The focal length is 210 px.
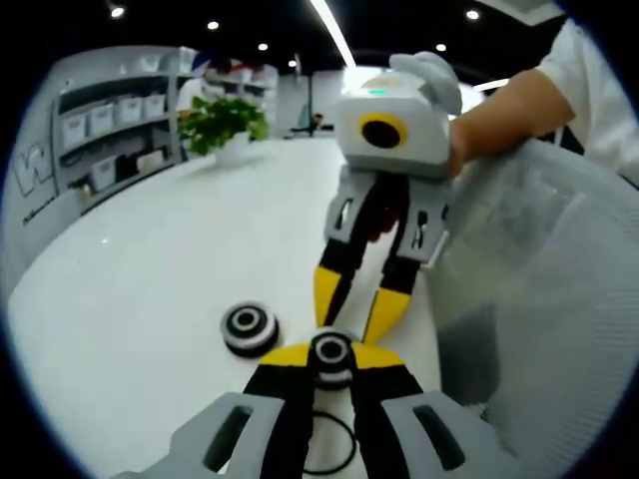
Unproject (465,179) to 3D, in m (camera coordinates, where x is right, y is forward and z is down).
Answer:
(0.177, 0.219, -0.084)

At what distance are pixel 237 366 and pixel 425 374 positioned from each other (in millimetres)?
134

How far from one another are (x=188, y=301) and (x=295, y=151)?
95.8 centimetres

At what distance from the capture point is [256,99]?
10.189ft

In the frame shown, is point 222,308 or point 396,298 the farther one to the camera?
point 222,308

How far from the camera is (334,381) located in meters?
0.109

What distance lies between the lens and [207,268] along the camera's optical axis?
0.703 ft

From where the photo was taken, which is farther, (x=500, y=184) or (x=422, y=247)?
(x=500, y=184)

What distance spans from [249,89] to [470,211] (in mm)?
4069

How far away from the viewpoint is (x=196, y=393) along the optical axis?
9.9 cm

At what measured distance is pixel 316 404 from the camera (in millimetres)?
105

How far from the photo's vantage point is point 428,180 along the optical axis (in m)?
0.131

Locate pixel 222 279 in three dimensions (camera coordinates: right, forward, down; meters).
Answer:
(-0.109, 0.200, 0.036)

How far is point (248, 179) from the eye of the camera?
0.533 meters

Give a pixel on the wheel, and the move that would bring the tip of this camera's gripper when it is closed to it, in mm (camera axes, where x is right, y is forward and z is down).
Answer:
(329, 355), offset (-1, 5, 11)

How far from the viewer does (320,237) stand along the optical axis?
275 millimetres

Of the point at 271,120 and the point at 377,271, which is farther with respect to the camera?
the point at 271,120

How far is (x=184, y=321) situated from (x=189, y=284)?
5.1cm

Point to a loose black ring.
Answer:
(329, 443)
